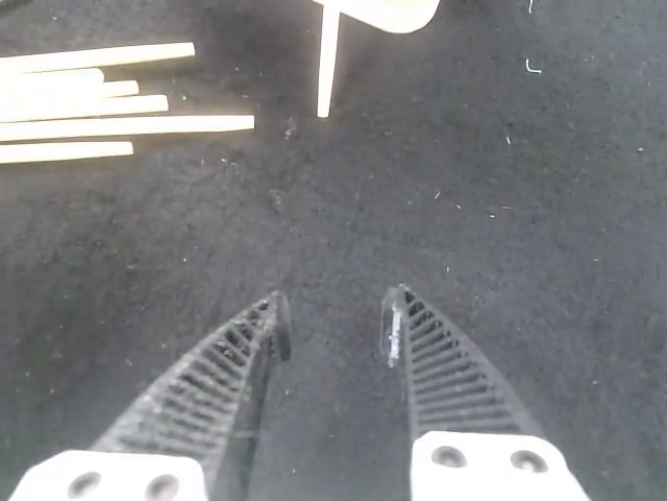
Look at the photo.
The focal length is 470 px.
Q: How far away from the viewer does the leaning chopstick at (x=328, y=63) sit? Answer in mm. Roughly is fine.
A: 112 millimetres.
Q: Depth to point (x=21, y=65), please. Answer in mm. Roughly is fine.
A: 102 millimetres.
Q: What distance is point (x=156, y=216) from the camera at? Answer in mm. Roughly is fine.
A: 97 millimetres.
